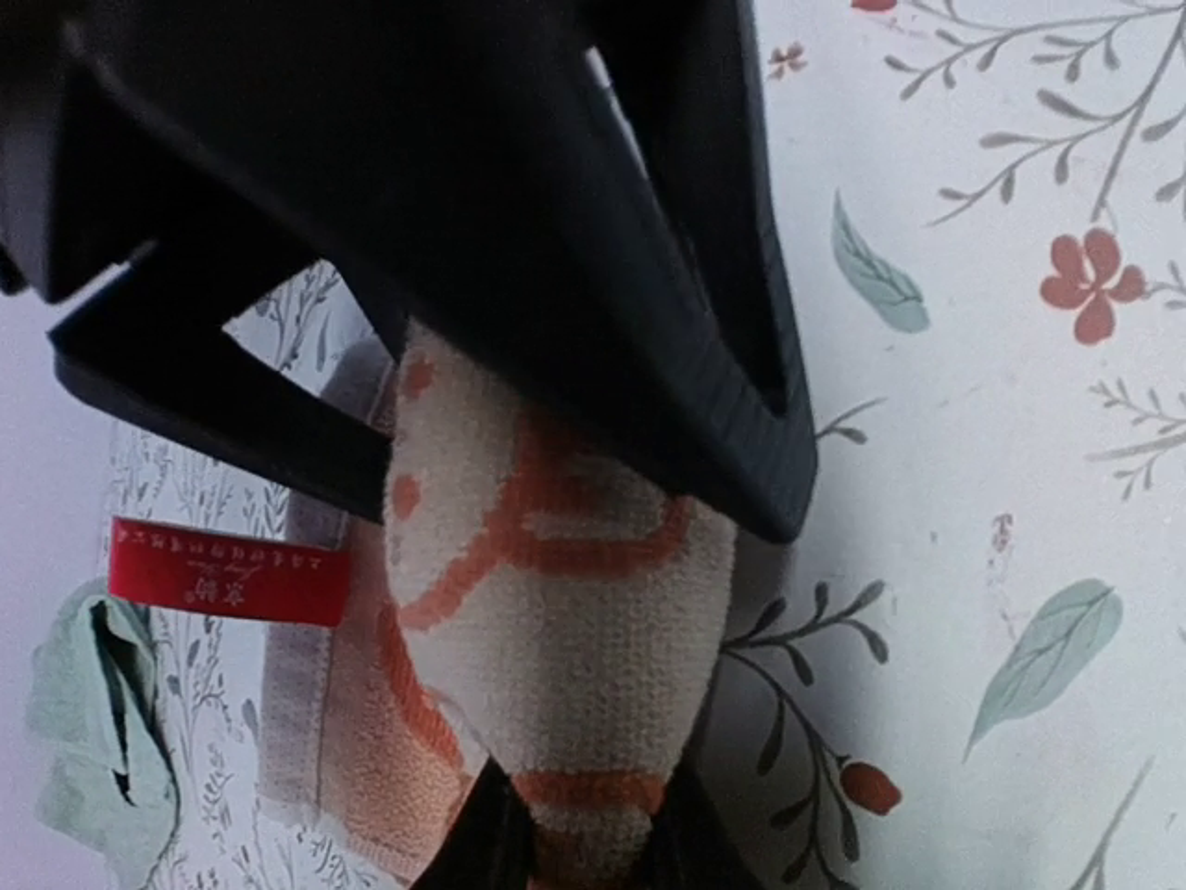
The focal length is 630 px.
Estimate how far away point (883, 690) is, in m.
0.084
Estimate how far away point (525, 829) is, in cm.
6.5
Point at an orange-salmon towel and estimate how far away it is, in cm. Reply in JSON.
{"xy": [562, 588], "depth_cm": 6.7}
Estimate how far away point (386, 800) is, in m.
0.111
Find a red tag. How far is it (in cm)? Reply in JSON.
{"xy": [171, 566], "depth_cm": 9.4}
